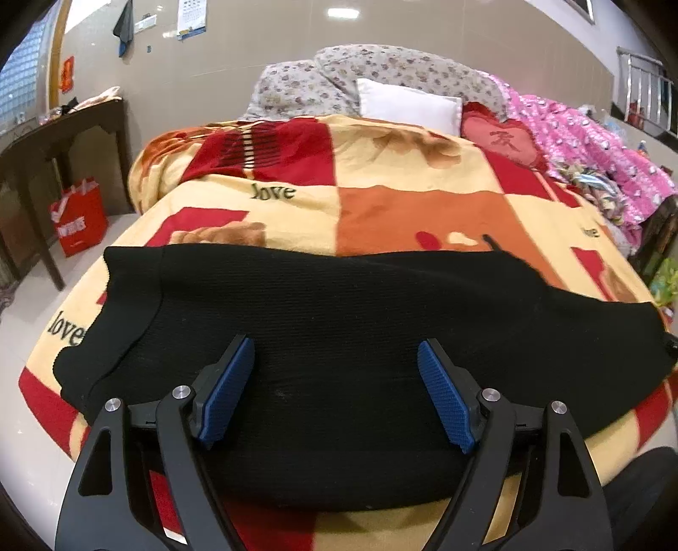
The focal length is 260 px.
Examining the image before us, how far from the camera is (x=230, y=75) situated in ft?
3.067

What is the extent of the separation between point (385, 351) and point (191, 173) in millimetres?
367

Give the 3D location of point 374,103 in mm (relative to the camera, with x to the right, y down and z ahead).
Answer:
(138, -606, 760)

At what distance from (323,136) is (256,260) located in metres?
0.295

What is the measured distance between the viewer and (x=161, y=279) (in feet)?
0.407

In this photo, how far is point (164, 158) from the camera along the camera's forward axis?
1.269ft

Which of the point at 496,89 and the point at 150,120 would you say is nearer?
the point at 496,89

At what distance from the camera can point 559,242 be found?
26.1 cm

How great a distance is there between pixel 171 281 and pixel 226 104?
134.6cm

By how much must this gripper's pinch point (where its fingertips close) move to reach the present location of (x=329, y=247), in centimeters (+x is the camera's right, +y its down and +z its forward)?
(-0.4, -5.7, 7.1)

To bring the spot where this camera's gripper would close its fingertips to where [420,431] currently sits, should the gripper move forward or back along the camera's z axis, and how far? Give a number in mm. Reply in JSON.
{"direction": "back", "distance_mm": 43}

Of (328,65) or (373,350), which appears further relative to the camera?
(328,65)

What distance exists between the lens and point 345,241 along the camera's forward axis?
8.30 inches

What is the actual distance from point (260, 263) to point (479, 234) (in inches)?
9.16

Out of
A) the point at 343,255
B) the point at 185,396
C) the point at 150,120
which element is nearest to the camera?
the point at 185,396

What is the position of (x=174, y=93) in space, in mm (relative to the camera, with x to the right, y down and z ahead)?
(-865, -987, 944)

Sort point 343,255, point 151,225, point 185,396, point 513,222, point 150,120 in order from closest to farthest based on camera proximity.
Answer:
point 185,396 < point 343,255 < point 151,225 < point 513,222 < point 150,120

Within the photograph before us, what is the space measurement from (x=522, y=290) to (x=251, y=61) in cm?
140.8

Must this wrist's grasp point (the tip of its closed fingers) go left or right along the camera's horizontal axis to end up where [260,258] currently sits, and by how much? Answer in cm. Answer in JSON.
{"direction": "left", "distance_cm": 3.9}

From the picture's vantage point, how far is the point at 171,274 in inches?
4.90

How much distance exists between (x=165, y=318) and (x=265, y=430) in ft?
0.259

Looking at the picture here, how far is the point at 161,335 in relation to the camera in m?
0.109

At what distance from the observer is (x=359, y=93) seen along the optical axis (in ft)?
2.542

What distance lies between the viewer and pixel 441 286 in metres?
0.133

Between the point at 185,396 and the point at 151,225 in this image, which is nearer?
the point at 185,396

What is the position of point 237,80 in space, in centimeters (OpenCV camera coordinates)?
(-48.6, -97.3, 95.9)

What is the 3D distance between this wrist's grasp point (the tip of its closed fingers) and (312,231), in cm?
11.8
